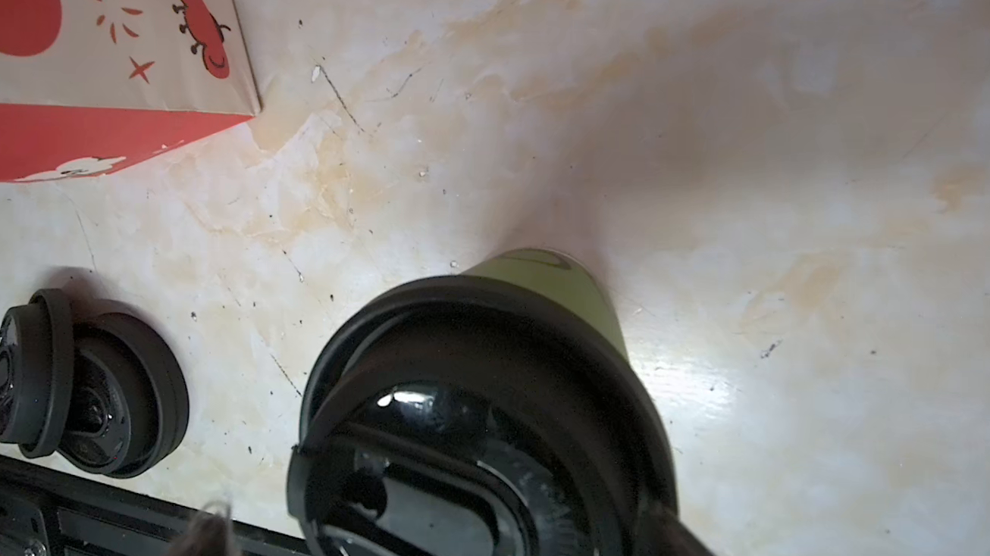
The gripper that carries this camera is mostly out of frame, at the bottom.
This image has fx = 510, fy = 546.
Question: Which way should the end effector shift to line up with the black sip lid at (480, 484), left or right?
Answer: Hmm, right.

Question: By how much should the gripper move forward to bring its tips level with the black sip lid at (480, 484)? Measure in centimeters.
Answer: 0.7cm forward.

